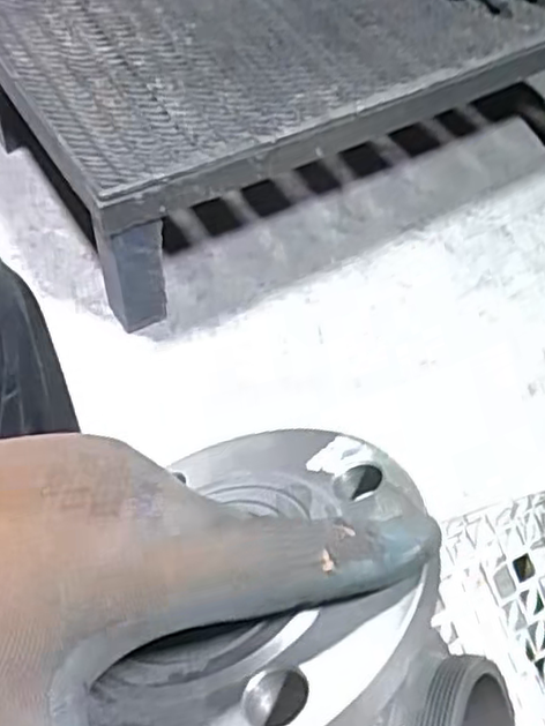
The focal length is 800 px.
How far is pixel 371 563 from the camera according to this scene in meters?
0.231

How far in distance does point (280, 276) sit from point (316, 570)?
778mm

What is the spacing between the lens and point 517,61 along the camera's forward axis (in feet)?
2.991

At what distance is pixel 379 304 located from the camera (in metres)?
0.925

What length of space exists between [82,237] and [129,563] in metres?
0.803

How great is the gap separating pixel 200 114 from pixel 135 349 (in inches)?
10.49

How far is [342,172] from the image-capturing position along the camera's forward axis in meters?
1.070

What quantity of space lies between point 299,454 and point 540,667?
31.9 cm

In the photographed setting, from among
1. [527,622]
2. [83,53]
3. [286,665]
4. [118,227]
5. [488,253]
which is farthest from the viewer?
[488,253]

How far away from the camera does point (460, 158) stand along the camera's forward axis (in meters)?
1.075

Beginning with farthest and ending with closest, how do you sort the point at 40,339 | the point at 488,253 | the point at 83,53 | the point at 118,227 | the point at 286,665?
the point at 488,253
the point at 83,53
the point at 118,227
the point at 40,339
the point at 286,665

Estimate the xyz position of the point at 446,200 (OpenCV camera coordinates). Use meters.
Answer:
(0.227, -0.213, 1.035)

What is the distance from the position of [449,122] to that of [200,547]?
0.975m

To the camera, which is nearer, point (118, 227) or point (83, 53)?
point (118, 227)

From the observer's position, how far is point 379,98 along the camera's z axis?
847 millimetres

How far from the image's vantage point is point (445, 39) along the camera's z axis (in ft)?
3.071

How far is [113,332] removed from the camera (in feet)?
2.992

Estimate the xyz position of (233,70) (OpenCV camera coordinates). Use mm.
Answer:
(-42, -317, 862)

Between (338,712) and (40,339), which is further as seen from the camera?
(40,339)

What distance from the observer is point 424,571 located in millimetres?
244

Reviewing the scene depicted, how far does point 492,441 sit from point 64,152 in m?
0.539

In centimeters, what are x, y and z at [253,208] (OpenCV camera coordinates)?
(-2.4, -19.9, 102.1)

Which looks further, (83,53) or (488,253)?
(488,253)
